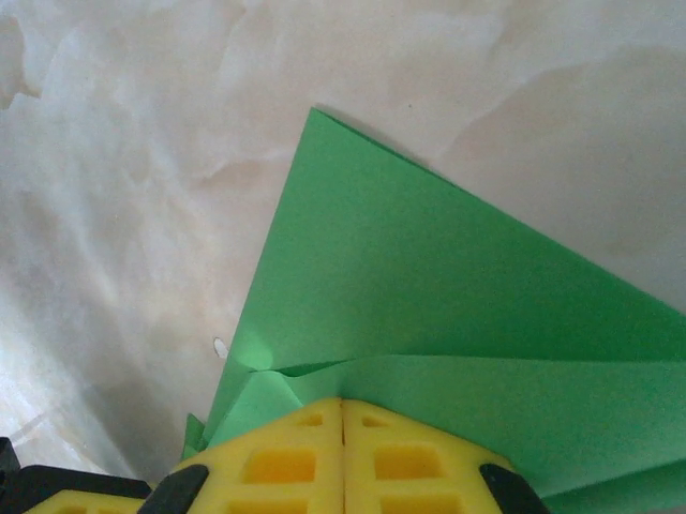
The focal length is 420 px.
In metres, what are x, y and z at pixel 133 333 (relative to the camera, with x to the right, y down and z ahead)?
(-0.069, 0.024, 0.138)

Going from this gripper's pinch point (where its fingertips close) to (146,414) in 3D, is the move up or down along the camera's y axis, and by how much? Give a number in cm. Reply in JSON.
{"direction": "down", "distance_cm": 1.8}

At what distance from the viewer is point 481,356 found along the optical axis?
70 mm

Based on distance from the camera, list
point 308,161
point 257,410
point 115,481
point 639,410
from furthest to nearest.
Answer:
point 115,481 → point 257,410 → point 308,161 → point 639,410

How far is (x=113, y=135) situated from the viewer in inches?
4.64

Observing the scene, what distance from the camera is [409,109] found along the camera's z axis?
69 millimetres

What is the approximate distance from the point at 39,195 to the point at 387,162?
14.4 cm

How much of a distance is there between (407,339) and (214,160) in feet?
0.20

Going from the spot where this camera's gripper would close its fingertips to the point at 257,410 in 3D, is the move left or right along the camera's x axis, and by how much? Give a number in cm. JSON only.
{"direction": "left", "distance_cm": 2.2}

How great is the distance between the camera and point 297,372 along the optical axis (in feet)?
0.32

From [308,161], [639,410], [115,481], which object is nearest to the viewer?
[639,410]

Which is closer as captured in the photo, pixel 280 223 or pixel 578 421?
pixel 578 421

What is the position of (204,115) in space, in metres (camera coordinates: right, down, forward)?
(-0.032, -0.033, 0.096)

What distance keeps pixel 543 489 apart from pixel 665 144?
5.4 cm

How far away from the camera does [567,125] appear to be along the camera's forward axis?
0.06 meters

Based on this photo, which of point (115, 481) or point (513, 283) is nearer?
point (513, 283)

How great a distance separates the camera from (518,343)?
67 mm

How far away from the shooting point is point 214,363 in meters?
0.12

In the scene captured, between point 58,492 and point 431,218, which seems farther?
point 58,492

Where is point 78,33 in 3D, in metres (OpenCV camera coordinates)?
(-0.073, -0.063, 0.116)

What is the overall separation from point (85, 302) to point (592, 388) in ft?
0.52

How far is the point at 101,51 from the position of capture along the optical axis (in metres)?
0.11

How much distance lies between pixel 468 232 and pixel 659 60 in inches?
1.26

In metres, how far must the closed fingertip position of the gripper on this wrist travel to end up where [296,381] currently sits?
0.01

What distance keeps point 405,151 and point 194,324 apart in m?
0.08

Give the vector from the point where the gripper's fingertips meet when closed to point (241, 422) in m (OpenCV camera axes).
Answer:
(-0.027, 0.007, 0.018)

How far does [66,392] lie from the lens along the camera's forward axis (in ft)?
0.60
